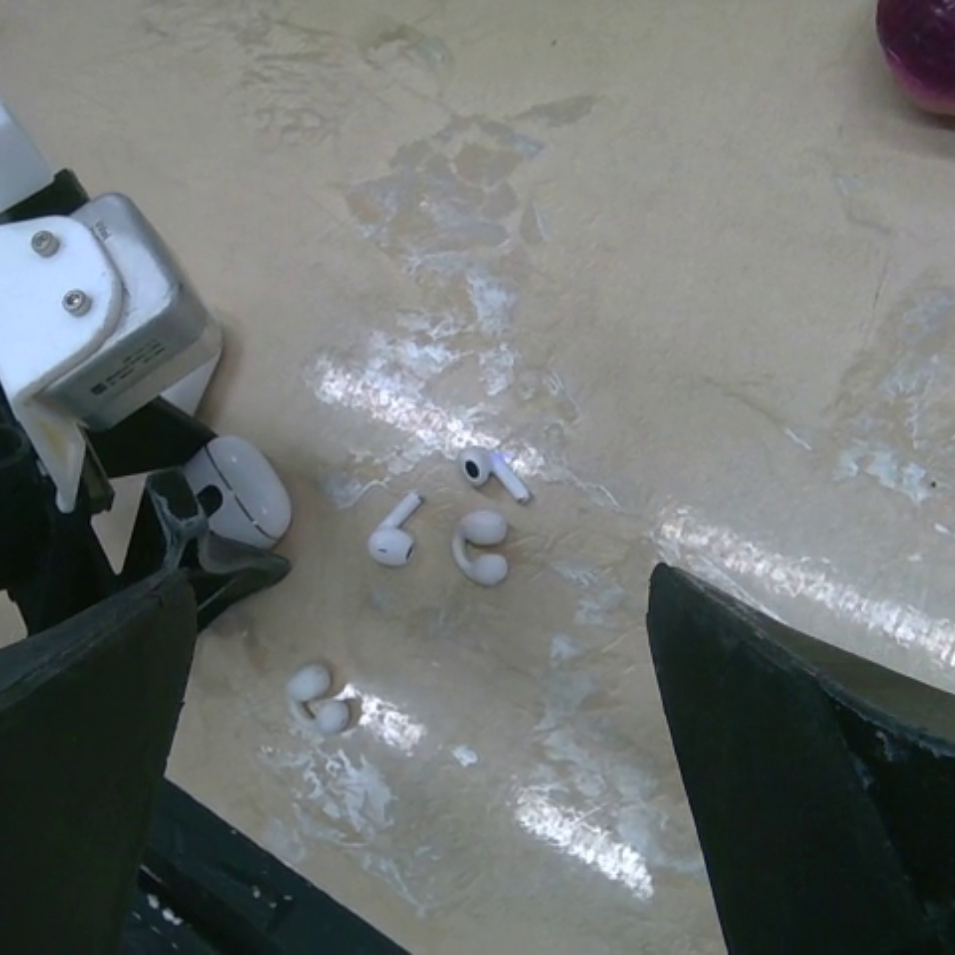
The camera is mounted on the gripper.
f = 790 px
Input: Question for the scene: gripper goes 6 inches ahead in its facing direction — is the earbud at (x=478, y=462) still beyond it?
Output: No
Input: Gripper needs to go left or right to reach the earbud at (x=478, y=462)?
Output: Right
